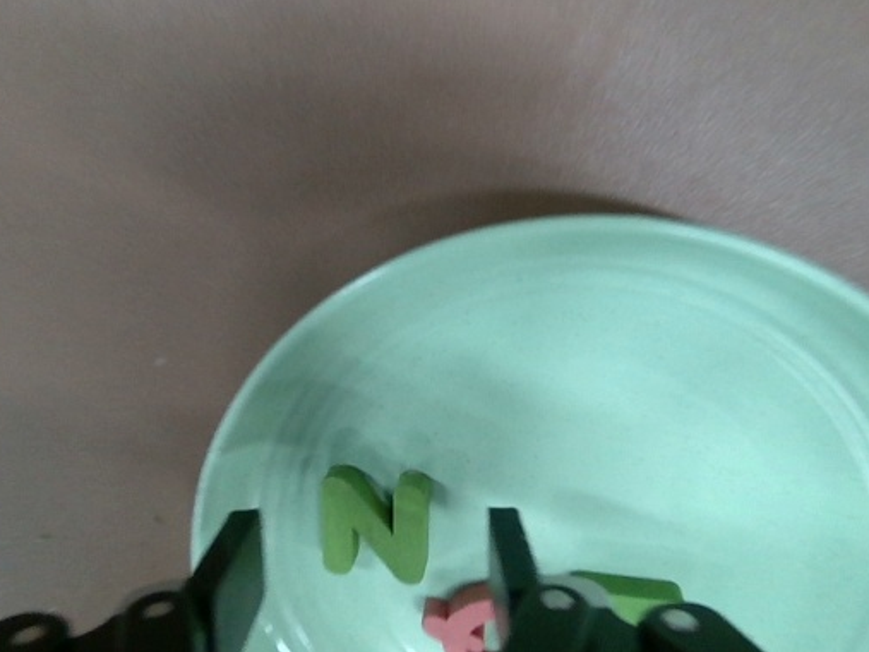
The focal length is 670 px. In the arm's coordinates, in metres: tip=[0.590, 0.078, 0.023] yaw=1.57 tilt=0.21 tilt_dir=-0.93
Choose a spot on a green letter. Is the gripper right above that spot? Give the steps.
Green letter: pixel (374, 524)
Spot straight below the gripper: (386, 504)
Gap right in the image ≈ -0.003 m
Gap up in the image ≈ -0.006 m
Image right, in the arm's axes = (cos(yaw), sin(yaw)) = (cos(1.57), sin(1.57)) = (0.001, 1.000)
Image up, in the arm's axes = (-sin(yaw), cos(yaw)) = (-1.000, 0.001)
Move = gap right × image right + gap up × image up = -0.003 × (0.001, 1.000) + (-0.006) × (-1.000, 0.001) = (0.006, -0.003) m
Goal = tip + move = (0.590, 0.078) + (0.006, -0.003) = (0.596, 0.075) m
Distance to move = √(0.006² + (-0.003)²) = 0.007 m
Lined up (within 0.02 m)? 0.007 < 0.02, so yes
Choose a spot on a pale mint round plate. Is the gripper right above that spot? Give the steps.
Pale mint round plate: pixel (688, 400)
Spot straight below the gripper: (386, 504)
Gap right in the image ≈ 0.077 m
Gap up in the image ≈ 0.032 m
Image right, in the arm's axes = (cos(yaw), sin(yaw)) = (cos(1.57), sin(1.57)) = (0.001, 1.000)
Image up, in the arm's axes = (-sin(yaw), cos(yaw)) = (-1.000, 0.001)
Move = gap right × image right + gap up × image up = 0.077 × (0.001, 1.000) + 0.032 × (-1.000, 0.001) = (-0.032, 0.077) m
Goal = tip + move = (0.590, 0.078) + (-0.032, 0.077) = (0.558, 0.155) m
Distance to move = √((-0.032)² + 0.077²) = 0.083 m
Lined up (within 0.02 m)? 0.083 ≥ 0.02, so no
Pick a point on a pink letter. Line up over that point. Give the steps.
Pink letter: pixel (465, 632)
Spot straight below the gripper: (386, 504)
Gap right in the image ≈ 0.022 m
Gap up in the image ≈ -0.041 m
Image right, in the arm's axes = (cos(yaw), sin(yaw)) = (cos(1.57), sin(1.57)) = (0.001, 1.000)
Image up, in the arm's axes = (-sin(yaw), cos(yaw)) = (-1.000, 0.001)
Move = gap right × image right + gap up × image up = 0.022 × (0.001, 1.000) + (-0.041) × (-1.000, 0.001) = (0.041, 0.022) m
Goal = tip + move = (0.590, 0.078) + (0.041, 0.022) = (0.631, 0.100) m
Distance to move = √(0.041² + 0.022²) = 0.047 m
Already lined up (within 0.02 m)? 0.047 ≥ 0.02, so no
